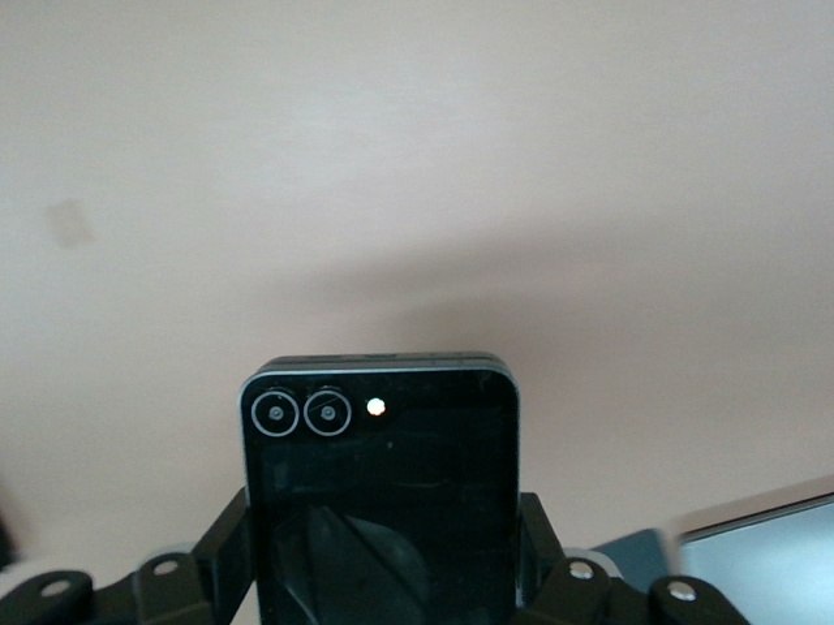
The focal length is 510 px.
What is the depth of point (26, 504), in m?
0.384
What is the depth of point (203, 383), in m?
0.367
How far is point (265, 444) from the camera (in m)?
0.125
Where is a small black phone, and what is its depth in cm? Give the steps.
Pixel: (383, 455)
Opposite edges: (248, 488), (517, 488)
Apparent size = 517 - 248 = 269 px
True size ≈ 6.9 cm
Distance from the camera = focal length × true size / apparent size = 510 × 6.9 / 269 = 13.1 cm
